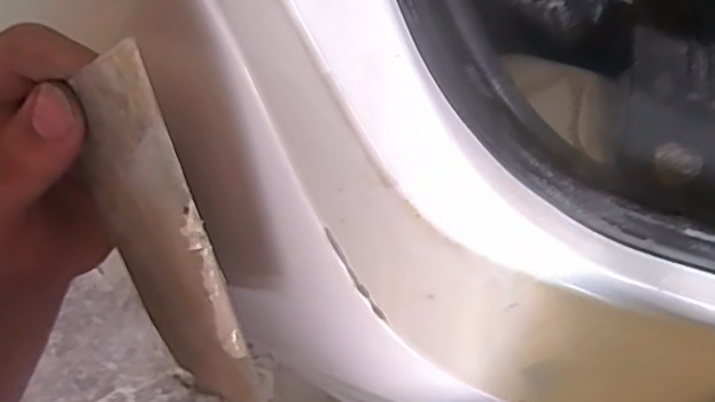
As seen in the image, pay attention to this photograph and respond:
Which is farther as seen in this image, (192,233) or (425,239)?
(425,239)

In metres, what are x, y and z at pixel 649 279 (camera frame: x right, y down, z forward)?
(0.122, 0.033, 0.264)

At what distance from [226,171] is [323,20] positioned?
7.6 centimetres

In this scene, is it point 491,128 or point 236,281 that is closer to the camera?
point 491,128

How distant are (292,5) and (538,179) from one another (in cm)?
11.7

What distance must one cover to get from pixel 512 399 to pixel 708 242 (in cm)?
10.2

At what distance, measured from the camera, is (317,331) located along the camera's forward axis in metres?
0.295

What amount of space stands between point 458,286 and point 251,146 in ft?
0.349

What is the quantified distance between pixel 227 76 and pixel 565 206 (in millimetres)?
140

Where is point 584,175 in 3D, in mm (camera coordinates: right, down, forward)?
(92, -10, 257)

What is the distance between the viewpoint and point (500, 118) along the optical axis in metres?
0.251

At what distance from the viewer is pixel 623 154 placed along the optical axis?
274 millimetres

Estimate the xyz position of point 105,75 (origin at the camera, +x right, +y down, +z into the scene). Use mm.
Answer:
(-72, -36, 192)

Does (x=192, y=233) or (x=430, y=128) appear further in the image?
(x=430, y=128)

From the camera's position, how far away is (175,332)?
0.858 feet

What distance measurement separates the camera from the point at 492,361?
0.278 meters

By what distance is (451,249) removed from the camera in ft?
0.935

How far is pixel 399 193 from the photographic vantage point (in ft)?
0.930

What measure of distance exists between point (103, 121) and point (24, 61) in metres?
0.033

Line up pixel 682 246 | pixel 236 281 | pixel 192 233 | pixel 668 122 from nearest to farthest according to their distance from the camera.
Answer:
1. pixel 192 233
2. pixel 682 246
3. pixel 668 122
4. pixel 236 281

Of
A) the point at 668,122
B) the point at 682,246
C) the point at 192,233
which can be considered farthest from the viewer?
the point at 668,122

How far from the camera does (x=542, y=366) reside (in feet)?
0.902

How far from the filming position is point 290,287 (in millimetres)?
285
